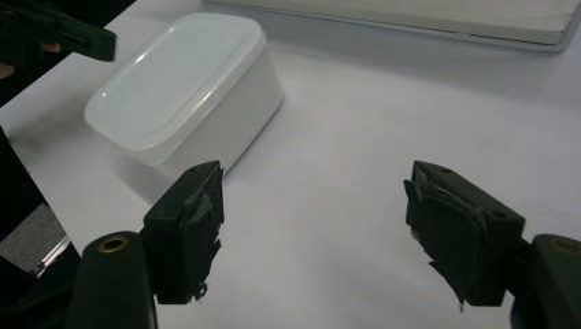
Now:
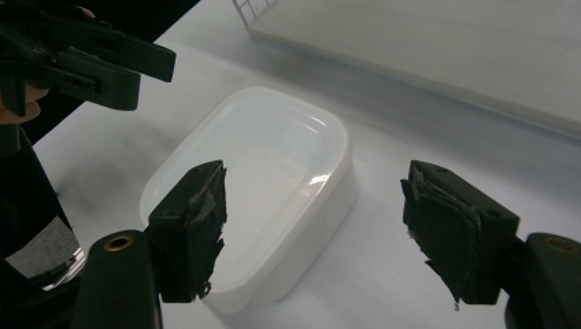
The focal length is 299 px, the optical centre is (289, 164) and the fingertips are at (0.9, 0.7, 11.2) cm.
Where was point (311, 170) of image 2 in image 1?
[228, 57]
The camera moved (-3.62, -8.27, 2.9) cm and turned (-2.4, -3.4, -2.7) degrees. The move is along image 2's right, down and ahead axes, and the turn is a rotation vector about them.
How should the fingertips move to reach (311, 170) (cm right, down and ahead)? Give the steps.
Same point in image 1: (228, 57)
Lens distortion: small
Corrected for the turn = (228, 57) rotated by (2.4, 3.4, 2.7) degrees = (251, 41)
Shift in y = 41 - 170 = -129 px
Pixels from centre = 41 - 164 = -123 px
Depth = (focal length × move down - pixels from centre × move ahead) / shift = (299 × (-8.27) - (-123) × 2.9) / (-129) = (-2472.73 - (-356.7)) / (-129) = -2116.03 / (-129) = 16.4 cm
Right of the camera = (x - centre x) × depth / focal length = (311 - 289) × 16.4 / 299 = 1.2 cm
Down from the camera = (y - centre y) × depth / focal length = (170 - 164) × 16.4 / 299 = 0.3 cm
Offset = (right, down, depth) - fingertips = (1.2, 0.3, 16.4) - (0.9, 0.7, 11.2) = (0.3, -0.4, 5.2) cm
Between the fingers? no
